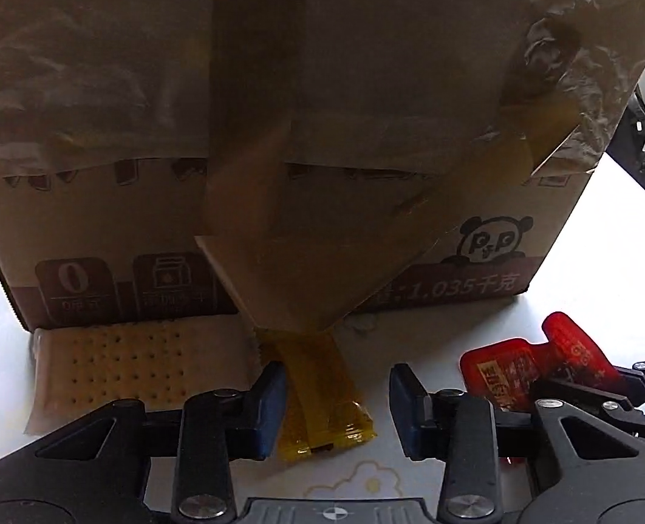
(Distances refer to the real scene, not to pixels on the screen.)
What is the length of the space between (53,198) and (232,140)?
0.072 meters

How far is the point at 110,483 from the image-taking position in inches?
2.46

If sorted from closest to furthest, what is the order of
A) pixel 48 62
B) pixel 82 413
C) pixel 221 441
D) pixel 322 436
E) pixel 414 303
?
pixel 221 441, pixel 48 62, pixel 82 413, pixel 322 436, pixel 414 303

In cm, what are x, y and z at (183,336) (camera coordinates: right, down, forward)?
(-6.2, 3.3, 19.4)

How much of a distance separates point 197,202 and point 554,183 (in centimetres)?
17.0

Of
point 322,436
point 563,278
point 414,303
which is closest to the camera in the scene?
point 322,436

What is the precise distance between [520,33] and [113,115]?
0.146 metres

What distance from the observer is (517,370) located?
21.3cm

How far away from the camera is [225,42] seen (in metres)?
0.126

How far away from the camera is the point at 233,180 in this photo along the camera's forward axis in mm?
157

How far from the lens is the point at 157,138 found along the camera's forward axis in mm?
143

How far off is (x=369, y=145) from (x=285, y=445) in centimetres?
12.4

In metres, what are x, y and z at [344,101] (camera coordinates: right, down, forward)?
(0.007, -0.055, 0.148)

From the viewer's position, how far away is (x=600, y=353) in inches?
7.71

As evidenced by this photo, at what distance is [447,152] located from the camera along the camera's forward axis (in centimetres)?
17.0

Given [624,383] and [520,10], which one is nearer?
[520,10]

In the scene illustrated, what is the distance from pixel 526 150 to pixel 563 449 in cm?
11.8

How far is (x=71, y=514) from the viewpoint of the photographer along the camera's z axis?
0.175 feet

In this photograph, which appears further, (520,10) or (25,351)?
(25,351)

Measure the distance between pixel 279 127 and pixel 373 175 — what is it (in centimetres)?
4.2

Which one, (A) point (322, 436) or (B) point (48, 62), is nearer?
(B) point (48, 62)

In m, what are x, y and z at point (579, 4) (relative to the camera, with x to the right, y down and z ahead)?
(0.097, -0.099, 0.134)

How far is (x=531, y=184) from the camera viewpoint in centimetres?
20.5
